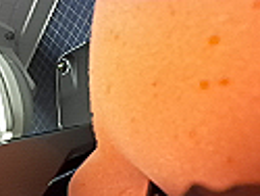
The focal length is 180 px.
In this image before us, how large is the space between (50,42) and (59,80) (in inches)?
23.08

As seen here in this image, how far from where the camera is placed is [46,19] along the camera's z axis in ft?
3.712

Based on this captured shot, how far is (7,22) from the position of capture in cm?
100.8

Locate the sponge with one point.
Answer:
(202,84)

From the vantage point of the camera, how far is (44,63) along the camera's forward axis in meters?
1.177

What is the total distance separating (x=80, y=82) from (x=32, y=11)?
729 mm

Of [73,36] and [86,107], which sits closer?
[86,107]

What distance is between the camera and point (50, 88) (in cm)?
116.2

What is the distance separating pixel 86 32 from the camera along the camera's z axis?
3.270 feet

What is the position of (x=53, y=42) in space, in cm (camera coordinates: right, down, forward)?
(-46.7, -33.6, 112.9)

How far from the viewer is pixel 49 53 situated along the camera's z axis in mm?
1151

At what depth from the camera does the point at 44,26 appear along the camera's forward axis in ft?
3.777

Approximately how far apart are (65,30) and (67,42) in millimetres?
74

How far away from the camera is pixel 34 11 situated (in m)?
1.060

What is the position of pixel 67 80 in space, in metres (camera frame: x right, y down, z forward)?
(-0.219, -0.062, 0.650)

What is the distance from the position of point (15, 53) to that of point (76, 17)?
16.93 inches

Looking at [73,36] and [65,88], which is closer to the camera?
[65,88]
